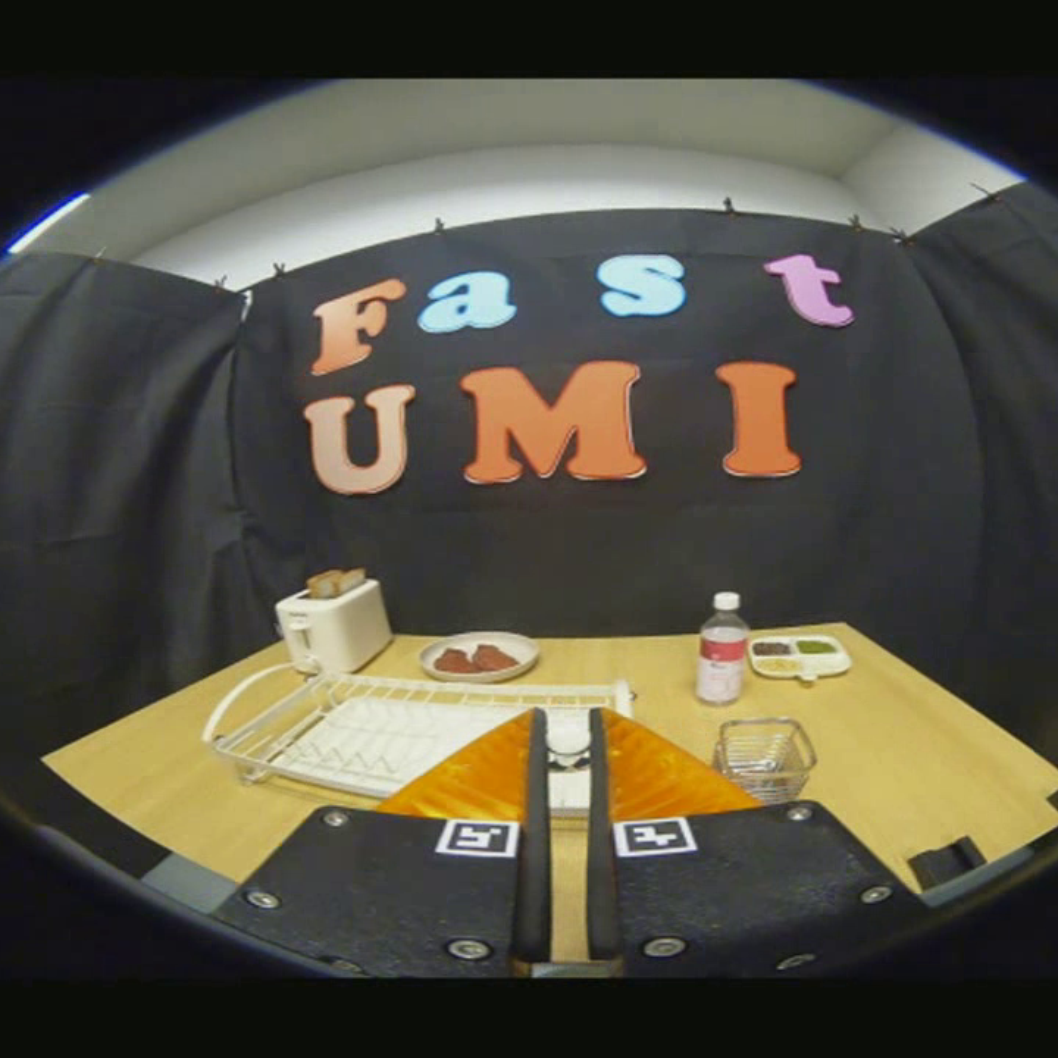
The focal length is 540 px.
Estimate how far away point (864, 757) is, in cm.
41.4
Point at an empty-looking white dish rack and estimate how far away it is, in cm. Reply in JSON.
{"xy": [354, 732], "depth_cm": 54.5}
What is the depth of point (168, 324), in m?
0.738
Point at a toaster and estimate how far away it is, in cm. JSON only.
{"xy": [335, 629], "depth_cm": 68.4}
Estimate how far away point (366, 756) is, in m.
0.495
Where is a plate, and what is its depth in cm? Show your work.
Position in the image: (504, 641)
Edge pixels: (419, 657), (537, 657)
Size in the image = 537 - 419 = 118 px
Physical size ~ 17.6 cm
Distance = focal length * physical size / size in the image = 540 * 17.6 / 118 = 80.5 cm
